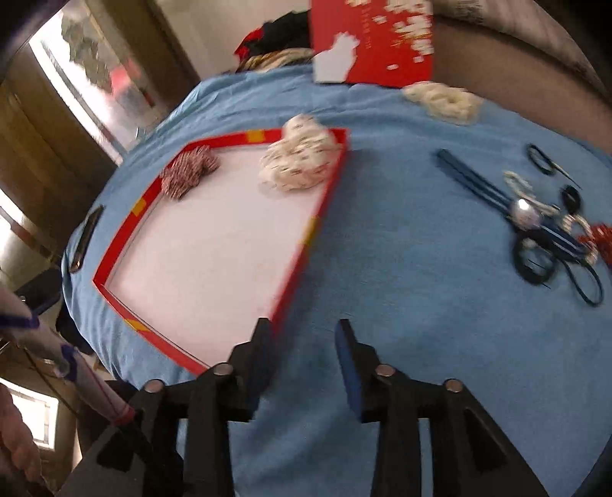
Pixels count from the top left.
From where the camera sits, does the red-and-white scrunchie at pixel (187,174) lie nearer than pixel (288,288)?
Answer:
nope
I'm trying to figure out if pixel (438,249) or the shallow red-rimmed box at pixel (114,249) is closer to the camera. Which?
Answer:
pixel (438,249)
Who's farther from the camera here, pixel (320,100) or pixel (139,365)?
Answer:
pixel (320,100)
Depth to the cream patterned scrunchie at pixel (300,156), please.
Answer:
0.199 m
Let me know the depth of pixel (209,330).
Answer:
0.177 m
